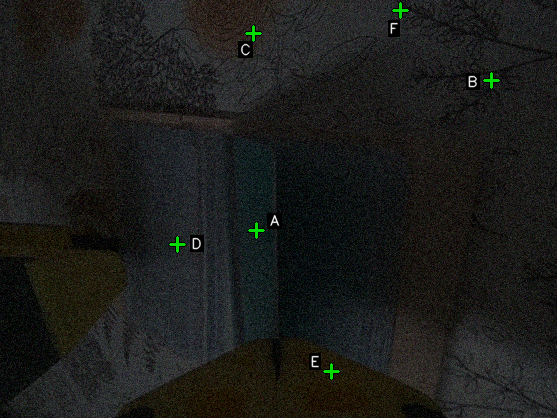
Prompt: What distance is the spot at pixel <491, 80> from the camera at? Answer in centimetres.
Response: 9 cm

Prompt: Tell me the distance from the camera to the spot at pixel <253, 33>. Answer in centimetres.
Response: 13 cm

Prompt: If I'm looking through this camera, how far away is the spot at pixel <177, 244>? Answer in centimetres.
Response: 16 cm

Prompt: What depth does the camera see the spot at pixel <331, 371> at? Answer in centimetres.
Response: 7 cm

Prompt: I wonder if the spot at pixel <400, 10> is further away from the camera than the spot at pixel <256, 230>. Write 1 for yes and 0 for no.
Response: 0

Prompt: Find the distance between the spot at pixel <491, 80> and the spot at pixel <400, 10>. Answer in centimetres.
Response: 3 cm

